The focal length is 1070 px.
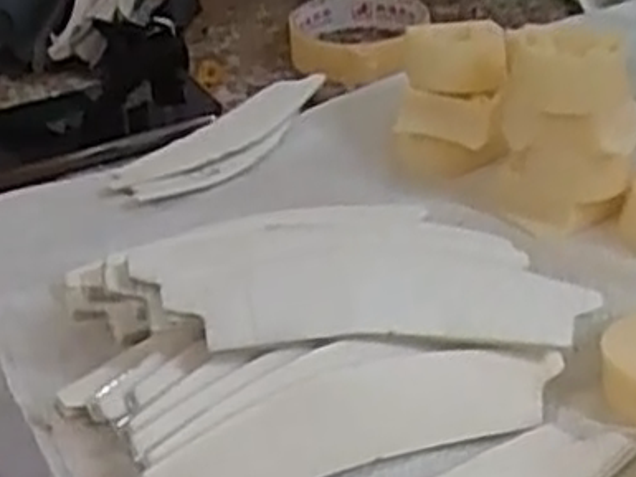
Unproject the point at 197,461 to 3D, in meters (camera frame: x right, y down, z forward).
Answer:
(-0.041, 0.075, 0.356)

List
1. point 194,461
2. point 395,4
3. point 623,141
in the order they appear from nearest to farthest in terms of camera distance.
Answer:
point 194,461 < point 623,141 < point 395,4

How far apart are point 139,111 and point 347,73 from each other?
150 millimetres

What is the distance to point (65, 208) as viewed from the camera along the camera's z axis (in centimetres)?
52.8

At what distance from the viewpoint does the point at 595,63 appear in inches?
19.08

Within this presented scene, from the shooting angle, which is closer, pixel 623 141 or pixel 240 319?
pixel 240 319

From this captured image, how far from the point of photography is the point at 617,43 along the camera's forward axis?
0.497 metres

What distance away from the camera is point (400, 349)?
0.392 meters

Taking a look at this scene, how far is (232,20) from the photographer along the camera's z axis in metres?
0.764

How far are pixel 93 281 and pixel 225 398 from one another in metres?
0.077

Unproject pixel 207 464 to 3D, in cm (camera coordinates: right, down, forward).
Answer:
(-3.8, 7.7, 35.9)

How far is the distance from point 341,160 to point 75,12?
0.211m

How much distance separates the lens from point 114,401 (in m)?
0.387

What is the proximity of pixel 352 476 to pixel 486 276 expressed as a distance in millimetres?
90

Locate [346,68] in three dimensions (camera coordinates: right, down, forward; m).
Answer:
(0.016, -0.100, 0.640)

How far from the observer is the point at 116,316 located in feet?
1.440

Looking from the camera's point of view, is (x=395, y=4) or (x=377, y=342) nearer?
(x=377, y=342)

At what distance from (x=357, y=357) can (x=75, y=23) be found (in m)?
0.365

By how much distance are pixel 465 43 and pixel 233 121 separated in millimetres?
130

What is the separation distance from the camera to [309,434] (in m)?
0.374

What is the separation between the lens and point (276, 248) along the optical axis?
401 mm

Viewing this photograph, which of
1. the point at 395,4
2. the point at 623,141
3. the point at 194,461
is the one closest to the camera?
the point at 194,461

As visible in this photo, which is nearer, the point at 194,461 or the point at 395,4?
the point at 194,461
